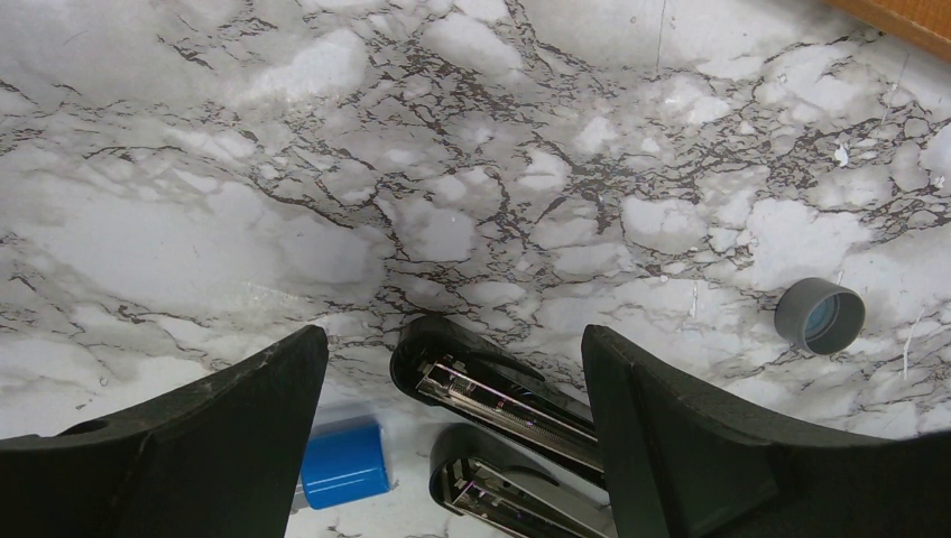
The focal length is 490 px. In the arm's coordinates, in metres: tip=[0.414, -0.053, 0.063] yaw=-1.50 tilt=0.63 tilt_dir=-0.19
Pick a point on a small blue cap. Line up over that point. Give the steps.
Small blue cap: at (344, 465)
Going straight down, the gripper lands at: (439, 291)
Gap right in the image ≈ -0.041 m
Gap up in the image ≈ -0.062 m
Image right, in the arm's axes = (cos(yaw), sin(yaw)) = (cos(-1.50), sin(-1.50)) = (0.071, -0.997)
Image up, in the arm's axes = (-sin(yaw), cos(yaw)) = (0.997, 0.071)
Move = gap right × image right + gap up × image up = -0.041 × (0.071, -0.997) + (-0.062) × (0.997, 0.071) = (-0.065, 0.036) m
Goal = tip + move = (0.414, -0.053) + (-0.065, 0.036) = (0.349, -0.017) m
Length of the move = √((-0.065)² + 0.036²) = 0.074 m
Lined up to begin with (within 0.02 m)? 0.074 ≥ 0.02, so no
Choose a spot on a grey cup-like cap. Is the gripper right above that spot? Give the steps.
Grey cup-like cap: at (820, 308)
Going straight down, the gripper lands at: (439, 291)
Gap right in the image ≈ 0.177 m
Gap up in the image ≈ -0.018 m
Image right, in the arm's axes = (cos(yaw), sin(yaw)) = (cos(-1.50), sin(-1.50)) = (0.071, -0.997)
Image up, in the arm's axes = (-sin(yaw), cos(yaw)) = (0.997, 0.071)
Move = gap right × image right + gap up × image up = 0.177 × (0.071, -0.997) + (-0.018) × (0.997, 0.071) = (-0.005, -0.178) m
Goal = tip + move = (0.414, -0.053) + (-0.005, -0.178) = (0.409, -0.231) m
Length of the move = √((-0.005)² + (-0.178)²) = 0.178 m
Lined up (within 0.02 m)? 0.178 ≥ 0.02, so no
